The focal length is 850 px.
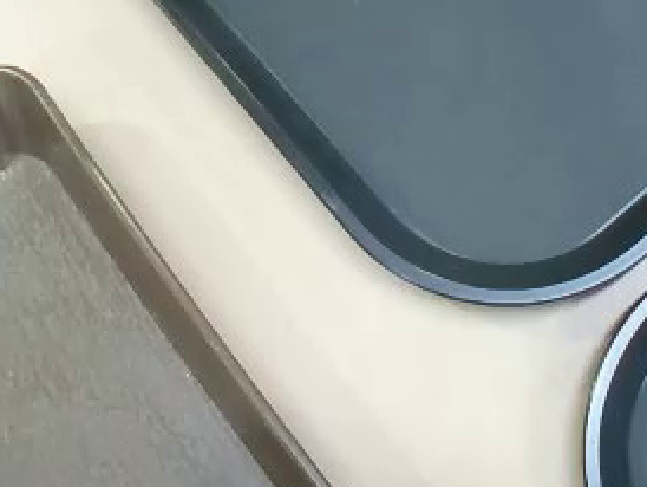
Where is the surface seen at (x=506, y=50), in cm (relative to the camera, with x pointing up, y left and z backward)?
(6.1, -5.6, -26.0)

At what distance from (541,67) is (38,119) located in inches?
6.42

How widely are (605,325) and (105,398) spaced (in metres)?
0.154

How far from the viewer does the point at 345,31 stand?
10.70 inches

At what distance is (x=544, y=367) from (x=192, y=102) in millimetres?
141

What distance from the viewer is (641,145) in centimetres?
24.5

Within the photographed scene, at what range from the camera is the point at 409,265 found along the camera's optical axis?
0.808ft

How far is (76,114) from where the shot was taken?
0.943 feet

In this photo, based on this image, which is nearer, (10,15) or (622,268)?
(622,268)

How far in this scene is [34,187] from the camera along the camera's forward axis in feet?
0.922

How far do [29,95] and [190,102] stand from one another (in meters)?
0.053

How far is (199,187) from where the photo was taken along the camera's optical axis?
27.1 centimetres

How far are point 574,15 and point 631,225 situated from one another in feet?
0.233

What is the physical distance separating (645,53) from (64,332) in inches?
8.06

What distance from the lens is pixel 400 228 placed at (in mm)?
253

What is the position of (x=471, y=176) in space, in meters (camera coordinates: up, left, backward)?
(0.021, -0.044, -0.253)

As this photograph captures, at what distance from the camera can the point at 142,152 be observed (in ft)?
0.913

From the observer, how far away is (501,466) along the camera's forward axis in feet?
0.767

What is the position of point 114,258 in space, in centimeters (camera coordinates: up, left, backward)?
(-0.4, 6.7, -26.9)

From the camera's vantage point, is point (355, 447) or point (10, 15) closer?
point (355, 447)
